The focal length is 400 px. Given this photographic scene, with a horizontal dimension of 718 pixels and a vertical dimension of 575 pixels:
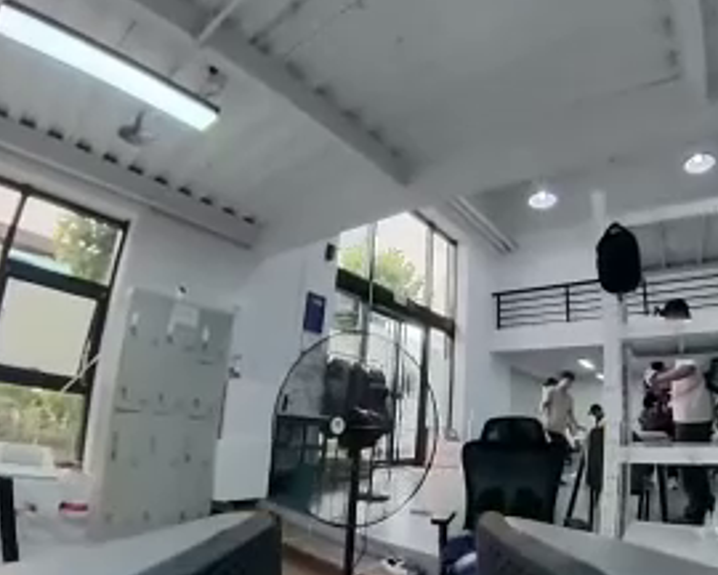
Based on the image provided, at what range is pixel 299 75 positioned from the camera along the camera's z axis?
2.397 metres

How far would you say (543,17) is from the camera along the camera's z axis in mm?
1795

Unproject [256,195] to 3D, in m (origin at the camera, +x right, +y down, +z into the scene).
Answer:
(-1.012, -0.912, 3.891)

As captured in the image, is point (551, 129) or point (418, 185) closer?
point (551, 129)

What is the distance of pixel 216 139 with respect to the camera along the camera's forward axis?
10.057 feet

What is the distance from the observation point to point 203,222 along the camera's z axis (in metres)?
4.057

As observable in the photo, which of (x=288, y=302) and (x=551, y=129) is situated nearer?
(x=551, y=129)

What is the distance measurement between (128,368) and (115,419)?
0.419 m

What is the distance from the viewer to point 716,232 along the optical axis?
4.642 feet

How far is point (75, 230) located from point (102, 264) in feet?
1.418

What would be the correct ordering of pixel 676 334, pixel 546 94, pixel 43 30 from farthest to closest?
pixel 546 94 > pixel 43 30 > pixel 676 334

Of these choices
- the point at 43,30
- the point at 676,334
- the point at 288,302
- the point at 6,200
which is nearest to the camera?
the point at 676,334

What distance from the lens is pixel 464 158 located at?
9.607 ft

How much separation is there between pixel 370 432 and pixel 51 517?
2.778 m

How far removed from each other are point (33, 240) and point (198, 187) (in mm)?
1673

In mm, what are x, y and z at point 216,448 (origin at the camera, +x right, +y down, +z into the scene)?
(-1313, 1469, 3427)

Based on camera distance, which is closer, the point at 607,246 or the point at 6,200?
the point at 607,246

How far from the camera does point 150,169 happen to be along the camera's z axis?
351.2 cm

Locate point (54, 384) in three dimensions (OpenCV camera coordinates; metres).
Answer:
(-2.866, 0.884, 3.207)

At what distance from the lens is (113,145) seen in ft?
10.330

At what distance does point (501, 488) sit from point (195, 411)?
8.595ft

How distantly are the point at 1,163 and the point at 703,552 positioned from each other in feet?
17.549

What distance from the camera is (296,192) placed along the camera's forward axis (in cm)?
379.9
